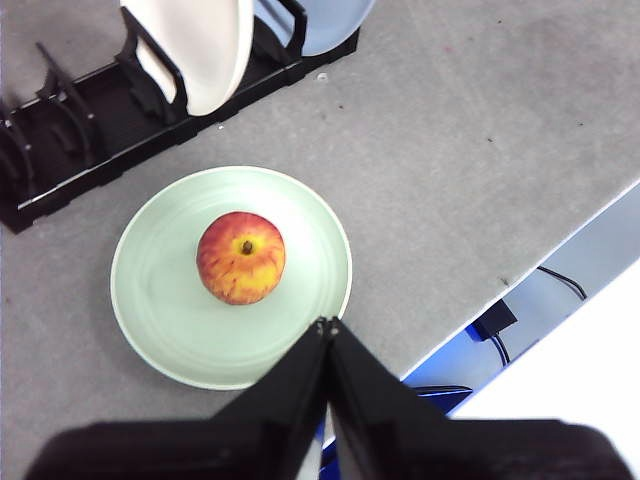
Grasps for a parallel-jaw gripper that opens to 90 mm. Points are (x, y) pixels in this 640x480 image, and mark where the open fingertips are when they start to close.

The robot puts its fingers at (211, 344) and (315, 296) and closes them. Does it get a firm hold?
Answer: No

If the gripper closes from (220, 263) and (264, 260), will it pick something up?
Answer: No

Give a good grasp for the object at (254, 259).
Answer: [[186, 271], [296, 257]]

